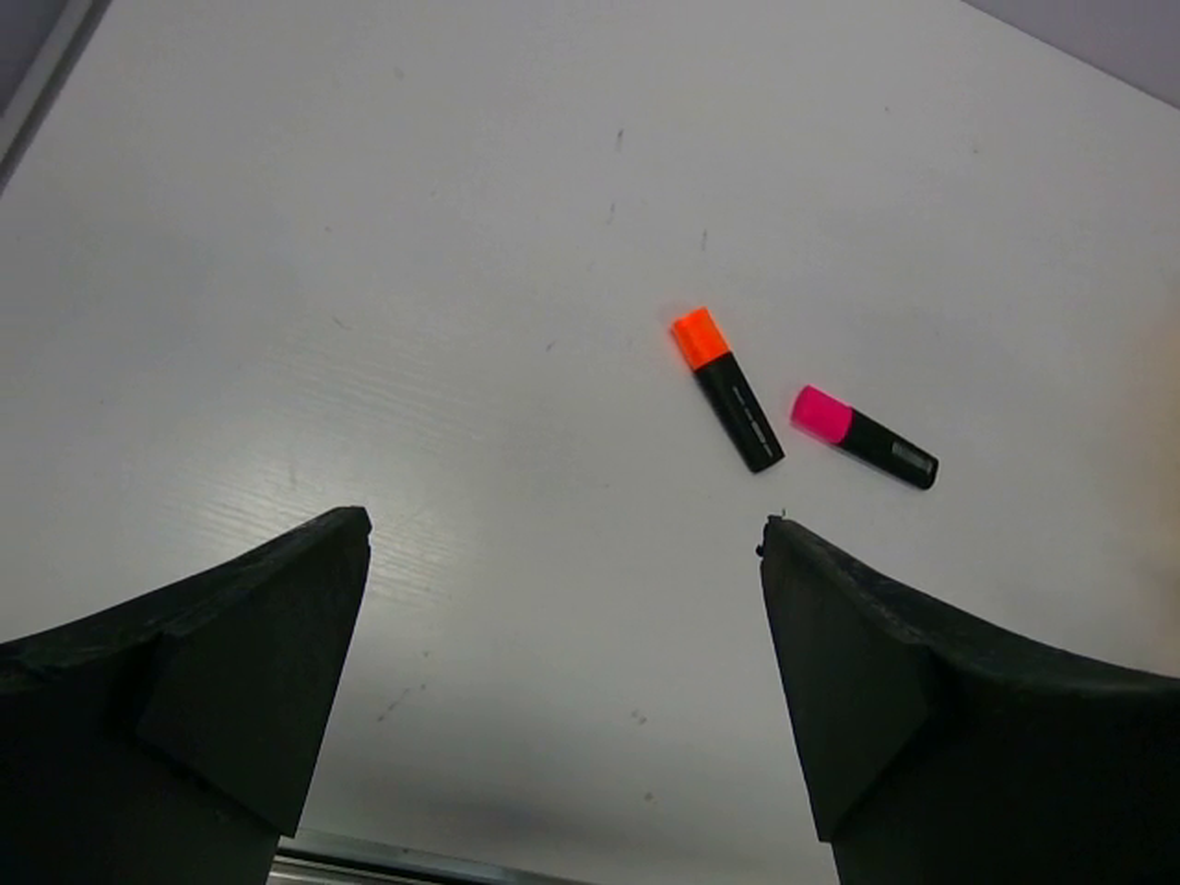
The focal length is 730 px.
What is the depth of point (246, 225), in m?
0.389
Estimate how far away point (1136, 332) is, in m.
0.561
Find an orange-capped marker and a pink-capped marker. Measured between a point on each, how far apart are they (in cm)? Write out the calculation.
Orange-capped marker: at (697, 336), depth: about 43.1 cm
Pink-capped marker: at (830, 419), depth: about 44.4 cm
Difference in the image plane: about 9.7 cm
Depth difference = 44.4 - 43.1 = 1.3 cm
Total distance = sqrt(difference in the image plane^2 + depth difference^2) = sqrt(9.7^2 + 1.3^2) = 9.8 cm
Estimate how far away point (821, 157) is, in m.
0.513
